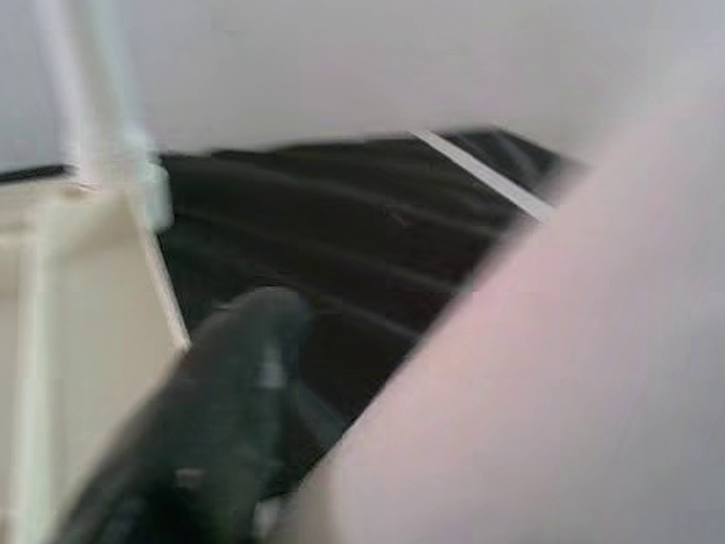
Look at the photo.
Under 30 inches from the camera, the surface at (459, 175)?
Yes.
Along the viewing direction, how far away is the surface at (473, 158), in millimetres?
Around 543 millimetres.
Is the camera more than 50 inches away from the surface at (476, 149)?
No.
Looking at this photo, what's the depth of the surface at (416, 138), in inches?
Around 22.0 inches.
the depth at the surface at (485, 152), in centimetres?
Around 55.3 centimetres.
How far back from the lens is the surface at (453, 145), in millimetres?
Around 559 millimetres.
